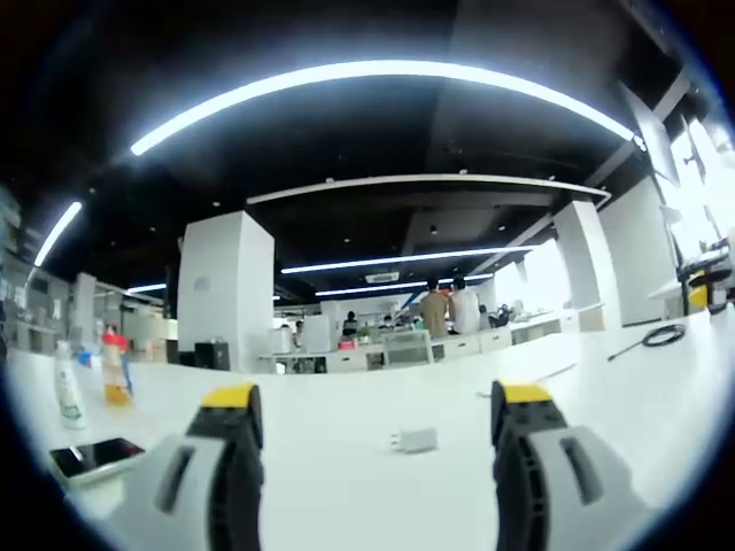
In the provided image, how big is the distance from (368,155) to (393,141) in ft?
1.140

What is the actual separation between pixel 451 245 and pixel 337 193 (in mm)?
2964

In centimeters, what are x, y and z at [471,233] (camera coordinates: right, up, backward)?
(203.5, 84.3, -467.8)

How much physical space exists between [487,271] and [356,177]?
423.5 centimetres

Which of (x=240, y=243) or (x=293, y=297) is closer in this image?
(x=240, y=243)

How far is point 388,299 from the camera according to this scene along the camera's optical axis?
496.2cm

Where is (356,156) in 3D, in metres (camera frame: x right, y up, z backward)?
(-0.191, 1.384, -2.615)

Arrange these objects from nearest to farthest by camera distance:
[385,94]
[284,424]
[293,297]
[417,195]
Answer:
[284,424]
[385,94]
[417,195]
[293,297]

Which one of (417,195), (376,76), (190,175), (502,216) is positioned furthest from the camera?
(502,216)

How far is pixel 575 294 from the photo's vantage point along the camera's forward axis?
3.418 metres

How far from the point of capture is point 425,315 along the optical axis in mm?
3501

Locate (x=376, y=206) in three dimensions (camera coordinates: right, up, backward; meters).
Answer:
(0.048, 1.011, -3.496)

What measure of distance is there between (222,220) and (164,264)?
4.542 feet

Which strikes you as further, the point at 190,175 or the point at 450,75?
the point at 190,175

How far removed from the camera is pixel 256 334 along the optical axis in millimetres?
2796

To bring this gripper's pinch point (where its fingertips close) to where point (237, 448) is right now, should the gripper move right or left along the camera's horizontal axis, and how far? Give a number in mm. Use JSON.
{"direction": "left", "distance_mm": 42}

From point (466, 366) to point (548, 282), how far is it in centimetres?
583.9

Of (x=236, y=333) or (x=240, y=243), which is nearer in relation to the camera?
(x=236, y=333)

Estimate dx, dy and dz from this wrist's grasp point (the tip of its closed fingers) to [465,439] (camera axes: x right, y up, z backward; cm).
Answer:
(13.7, -18.9, -14.9)

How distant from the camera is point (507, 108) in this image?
1.921 m

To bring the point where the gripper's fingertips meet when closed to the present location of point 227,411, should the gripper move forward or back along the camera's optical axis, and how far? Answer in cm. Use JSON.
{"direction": "back", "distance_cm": 5.2}

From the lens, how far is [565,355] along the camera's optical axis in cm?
56.4

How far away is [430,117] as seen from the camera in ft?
7.034

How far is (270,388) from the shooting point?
0.734 meters

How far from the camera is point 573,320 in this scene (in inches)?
93.39

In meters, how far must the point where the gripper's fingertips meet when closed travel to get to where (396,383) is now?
0.697

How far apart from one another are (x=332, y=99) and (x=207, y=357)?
2931 millimetres
